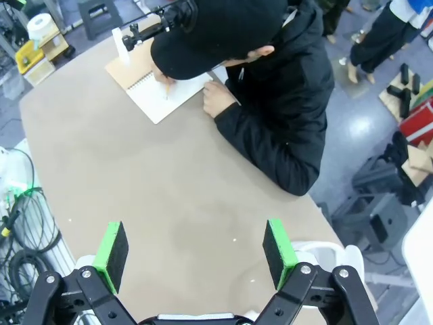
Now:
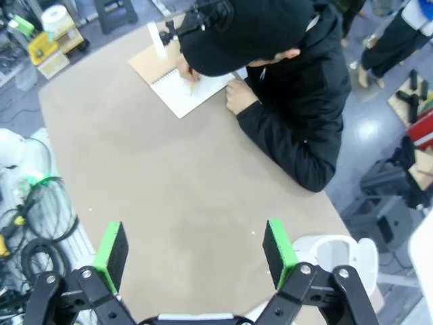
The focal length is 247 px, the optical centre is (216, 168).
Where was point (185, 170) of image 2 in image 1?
[162, 177]
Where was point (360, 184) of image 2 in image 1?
[352, 182]
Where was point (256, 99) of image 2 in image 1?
[235, 100]
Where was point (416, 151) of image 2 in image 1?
[409, 146]
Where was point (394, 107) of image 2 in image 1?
[386, 102]
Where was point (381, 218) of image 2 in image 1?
[374, 217]
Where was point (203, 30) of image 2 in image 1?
[167, 31]
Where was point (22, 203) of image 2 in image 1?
[7, 214]
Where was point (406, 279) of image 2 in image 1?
[402, 279]
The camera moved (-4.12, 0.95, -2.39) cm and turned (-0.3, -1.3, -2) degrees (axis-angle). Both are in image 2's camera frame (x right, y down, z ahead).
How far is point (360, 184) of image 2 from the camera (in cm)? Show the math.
In image 1: (352, 182)
Lens distortion: too large to triangulate
Depth by eye ≈ 153.3 cm
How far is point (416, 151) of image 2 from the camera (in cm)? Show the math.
In image 1: (409, 146)
Lens distortion: too large to triangulate
Depth by eye ≈ 110.7 cm
